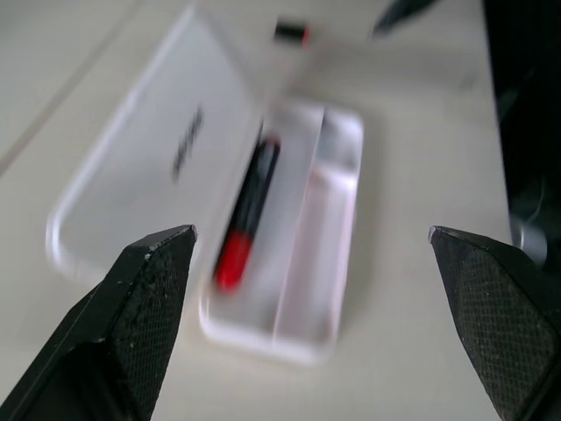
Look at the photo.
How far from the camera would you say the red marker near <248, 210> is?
Depth: 23.9 centimetres.
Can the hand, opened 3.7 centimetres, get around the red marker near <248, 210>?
yes
